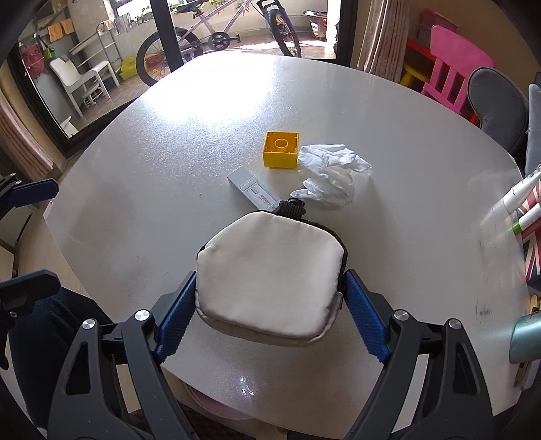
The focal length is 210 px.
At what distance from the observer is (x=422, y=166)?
0.638 feet

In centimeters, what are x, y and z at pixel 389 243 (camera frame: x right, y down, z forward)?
(10.0, 2.1, 15.5)

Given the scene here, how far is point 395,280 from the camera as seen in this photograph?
14.1cm

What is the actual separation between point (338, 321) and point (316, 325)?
0.185 feet

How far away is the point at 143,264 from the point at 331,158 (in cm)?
18.4

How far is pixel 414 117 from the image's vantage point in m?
0.241

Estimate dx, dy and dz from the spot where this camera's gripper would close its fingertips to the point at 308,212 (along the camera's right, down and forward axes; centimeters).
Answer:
(3.1, -4.3, 4.4)

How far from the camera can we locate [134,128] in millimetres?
264

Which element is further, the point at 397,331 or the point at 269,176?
the point at 269,176

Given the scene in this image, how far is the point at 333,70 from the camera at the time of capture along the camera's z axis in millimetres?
312

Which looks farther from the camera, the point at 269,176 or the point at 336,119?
the point at 336,119

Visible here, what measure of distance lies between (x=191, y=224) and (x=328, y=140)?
167mm

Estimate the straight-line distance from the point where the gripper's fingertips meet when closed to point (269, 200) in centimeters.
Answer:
6.6

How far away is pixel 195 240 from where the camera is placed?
167mm

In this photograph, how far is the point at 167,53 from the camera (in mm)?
785

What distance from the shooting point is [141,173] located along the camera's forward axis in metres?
0.211

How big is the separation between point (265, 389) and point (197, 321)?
0.071 metres

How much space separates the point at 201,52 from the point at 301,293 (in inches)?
62.76

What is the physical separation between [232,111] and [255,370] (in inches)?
11.38

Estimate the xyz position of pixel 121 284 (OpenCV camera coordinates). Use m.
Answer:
(-0.139, 0.060, 0.150)

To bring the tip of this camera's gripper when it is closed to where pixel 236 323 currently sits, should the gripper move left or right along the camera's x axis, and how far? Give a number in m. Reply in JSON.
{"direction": "left", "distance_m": 0.018}

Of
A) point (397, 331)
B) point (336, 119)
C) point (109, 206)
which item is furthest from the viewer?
point (336, 119)

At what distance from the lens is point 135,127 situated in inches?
10.43

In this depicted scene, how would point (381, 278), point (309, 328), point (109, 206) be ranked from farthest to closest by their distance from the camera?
point (109, 206) > point (381, 278) > point (309, 328)

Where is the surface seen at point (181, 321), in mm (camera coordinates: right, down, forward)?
(-42, 47, 82)

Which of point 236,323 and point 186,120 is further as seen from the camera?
point 186,120

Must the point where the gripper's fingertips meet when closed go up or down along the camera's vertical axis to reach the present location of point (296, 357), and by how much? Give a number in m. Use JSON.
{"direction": "down", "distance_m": 0.060}
